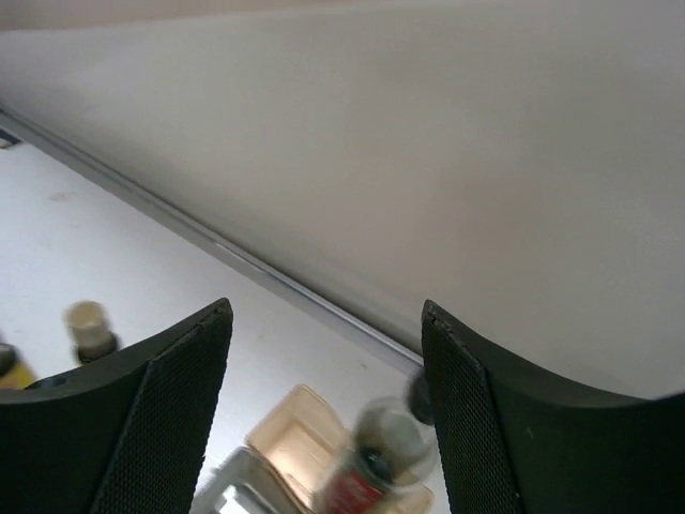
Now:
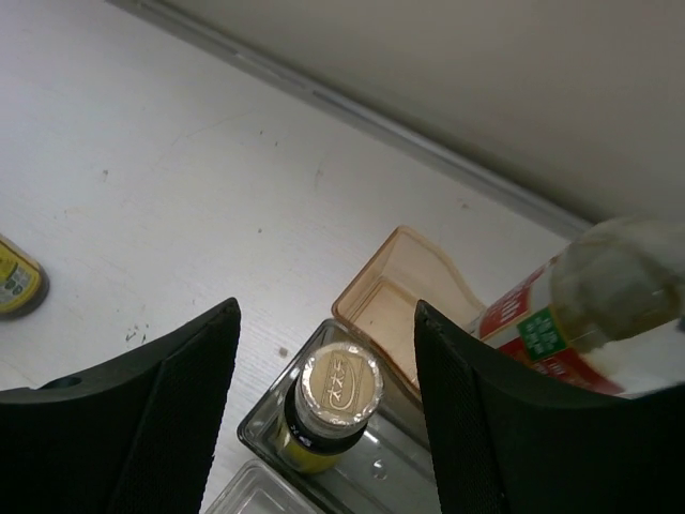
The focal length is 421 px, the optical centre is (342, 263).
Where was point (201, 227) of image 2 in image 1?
hidden
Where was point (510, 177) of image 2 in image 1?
[404, 343]
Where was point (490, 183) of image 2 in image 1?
[387, 348]
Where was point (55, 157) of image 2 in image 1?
hidden
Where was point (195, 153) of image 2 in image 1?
[174, 318]
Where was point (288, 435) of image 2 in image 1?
out of view
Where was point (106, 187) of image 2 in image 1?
hidden
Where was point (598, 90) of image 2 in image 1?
[445, 295]
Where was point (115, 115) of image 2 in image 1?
[122, 287]
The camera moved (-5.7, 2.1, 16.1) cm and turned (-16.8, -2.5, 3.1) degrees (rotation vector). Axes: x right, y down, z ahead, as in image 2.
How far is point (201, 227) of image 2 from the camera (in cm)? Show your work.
Match in image 1: hidden, so can't triangulate
Estimated depth ≈ 32.7 cm
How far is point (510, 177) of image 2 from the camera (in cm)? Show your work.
Match in image 1: (404, 343)
Lens distortion: small
Without the rotation = (404, 343) rotated by (16.8, 2.5, -3.1) degrees = (423, 215)
Parallax in x = 423 − 510 = -87 px
Pixels from centre = 423 − 342 = 81 px
Depth = (focal length × move right − pixels from centre × move ahead) ÷ parallax = (421 × (-5.7) − 81 × 16.1) ÷ (-87) = (-2399.7 − 1304.1) ÷ (-87) = -3703.8 ÷ (-87) = 42.6 cm
